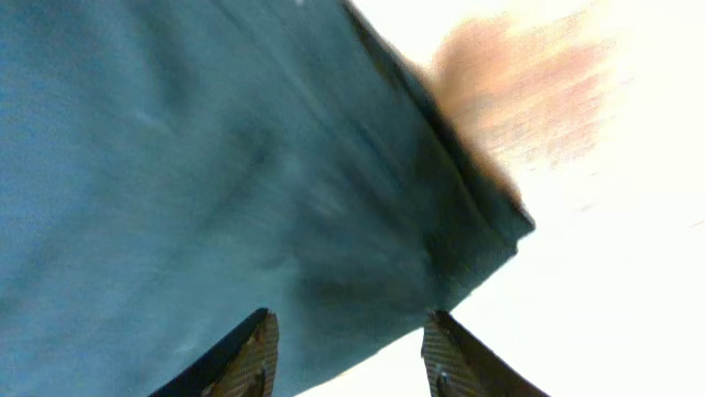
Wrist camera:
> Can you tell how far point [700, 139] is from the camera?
Roughly 9.1 centimeters
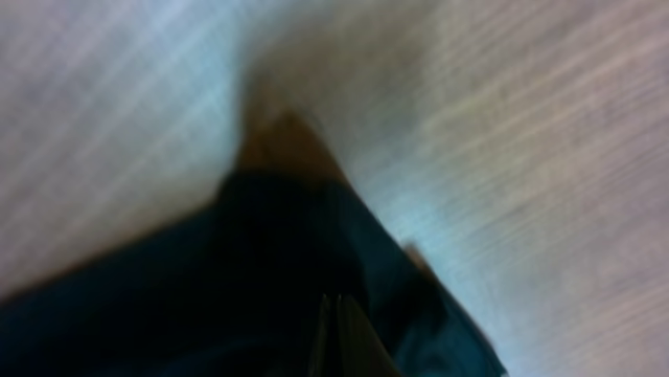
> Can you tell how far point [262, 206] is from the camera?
Roughly 15.6 centimeters
